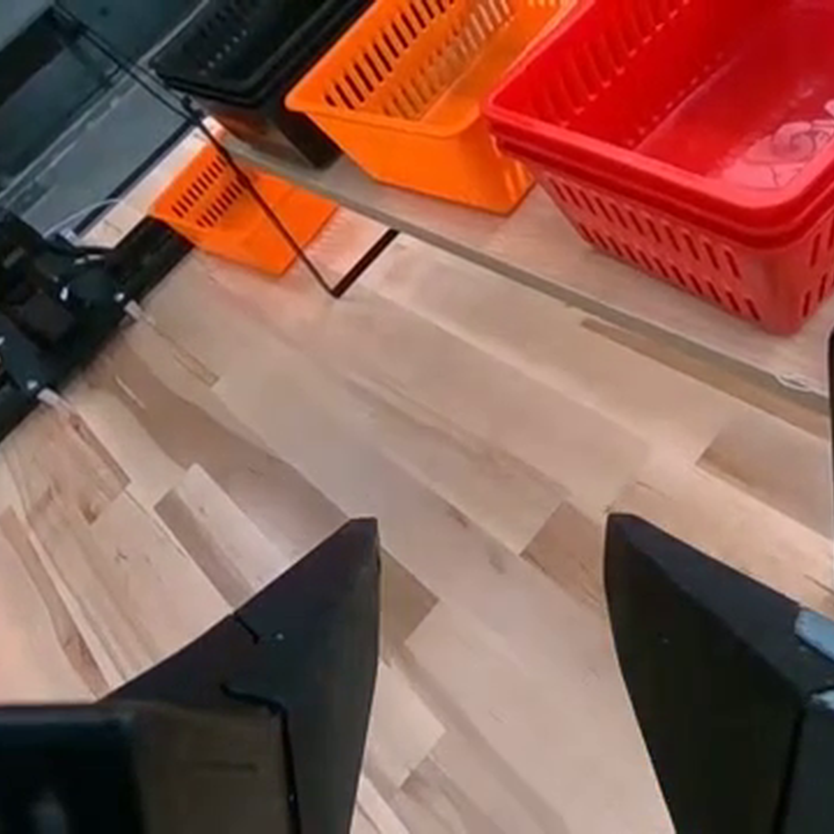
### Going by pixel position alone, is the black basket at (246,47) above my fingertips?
yes

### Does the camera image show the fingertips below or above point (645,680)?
above

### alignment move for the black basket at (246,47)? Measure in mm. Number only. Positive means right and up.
-111, 103

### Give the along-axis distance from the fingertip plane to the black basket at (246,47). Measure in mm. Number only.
365

